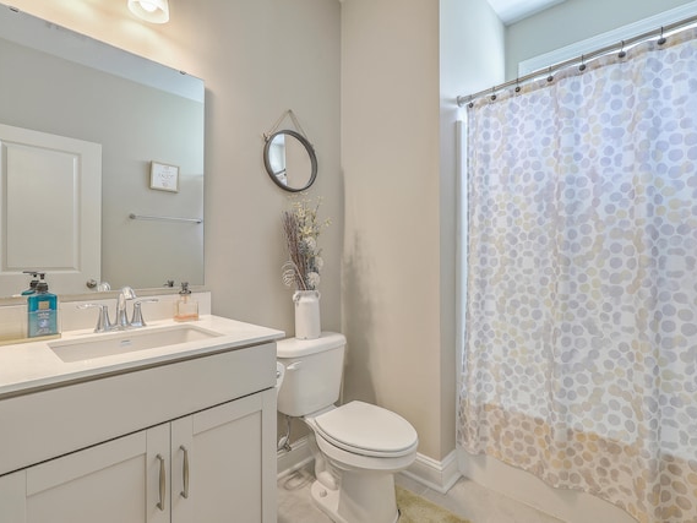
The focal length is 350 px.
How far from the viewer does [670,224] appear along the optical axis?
126cm

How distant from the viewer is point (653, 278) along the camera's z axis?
50.1 inches

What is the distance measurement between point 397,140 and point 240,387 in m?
1.45

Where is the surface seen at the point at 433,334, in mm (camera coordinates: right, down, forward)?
(427, 370, 1762)

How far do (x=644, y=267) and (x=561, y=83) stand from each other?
843 mm

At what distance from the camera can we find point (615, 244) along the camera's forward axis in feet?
4.53

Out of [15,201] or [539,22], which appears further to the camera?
[539,22]

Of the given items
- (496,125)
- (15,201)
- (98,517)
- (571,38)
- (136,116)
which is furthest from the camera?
(571,38)

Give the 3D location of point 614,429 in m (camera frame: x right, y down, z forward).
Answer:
(1.07, 0.67, 1.38)

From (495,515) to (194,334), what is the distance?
5.00 ft

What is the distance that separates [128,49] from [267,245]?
96 cm

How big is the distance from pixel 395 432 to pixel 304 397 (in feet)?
1.48

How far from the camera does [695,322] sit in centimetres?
121

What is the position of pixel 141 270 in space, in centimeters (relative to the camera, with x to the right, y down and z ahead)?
(-82, 3, 142)

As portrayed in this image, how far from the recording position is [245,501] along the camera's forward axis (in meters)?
1.17

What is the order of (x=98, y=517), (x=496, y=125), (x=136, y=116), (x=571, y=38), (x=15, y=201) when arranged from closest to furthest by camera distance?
1. (x=98, y=517)
2. (x=15, y=201)
3. (x=136, y=116)
4. (x=496, y=125)
5. (x=571, y=38)

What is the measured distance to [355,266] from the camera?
2.11 m

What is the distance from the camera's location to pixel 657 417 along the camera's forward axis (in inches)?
50.2

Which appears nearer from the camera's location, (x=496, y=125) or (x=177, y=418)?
(x=177, y=418)

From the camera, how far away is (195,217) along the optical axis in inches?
60.7

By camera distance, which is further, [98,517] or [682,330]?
[682,330]

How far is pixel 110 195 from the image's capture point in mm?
1348

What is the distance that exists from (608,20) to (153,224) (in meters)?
2.60
